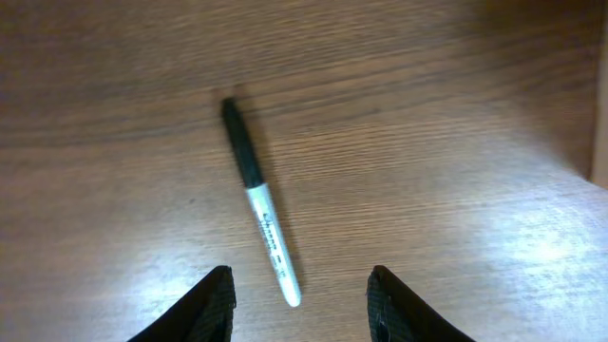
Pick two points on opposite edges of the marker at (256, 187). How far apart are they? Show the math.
Actual size ≈ 13.7 cm
Opposite edges: (227, 97), (294, 305)
Size in pixels = √((294 - 227)² + (305 - 97)²) = 219 px
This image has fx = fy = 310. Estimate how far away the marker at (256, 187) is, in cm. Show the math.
Distance from the camera = focal length · actual size / size in pixels = 310 · 13.7 / 219 = 19.4 cm
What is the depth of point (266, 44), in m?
0.17
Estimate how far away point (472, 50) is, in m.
0.16
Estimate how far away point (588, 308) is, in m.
0.20
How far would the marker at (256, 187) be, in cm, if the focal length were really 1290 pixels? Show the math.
Distance from the camera = focal length · actual size / size in pixels = 1290 · 13.7 / 219 = 80.7 cm
